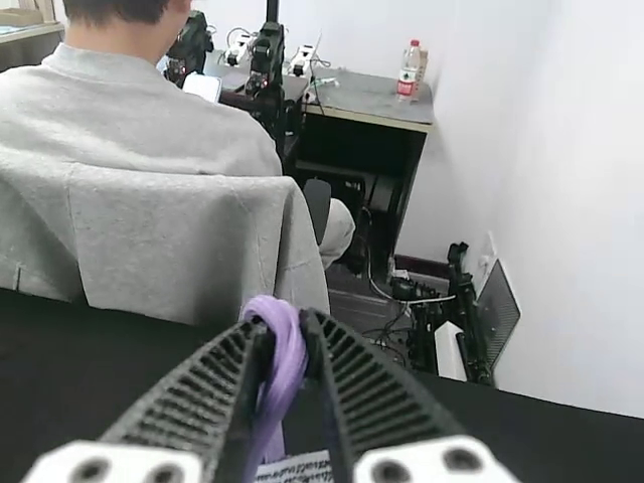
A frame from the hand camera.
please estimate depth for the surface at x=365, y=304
The depth is 207.9 cm.

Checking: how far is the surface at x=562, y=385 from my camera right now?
Looks like 111.0 cm.

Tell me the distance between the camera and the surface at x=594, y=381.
97.7 cm.

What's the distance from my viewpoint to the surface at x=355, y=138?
200.3 cm, roughly.

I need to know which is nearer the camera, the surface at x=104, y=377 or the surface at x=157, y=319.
That's the surface at x=104, y=377.

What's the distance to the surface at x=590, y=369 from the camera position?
About 100.5 cm from the camera.

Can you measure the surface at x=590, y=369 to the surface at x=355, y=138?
130.7 cm

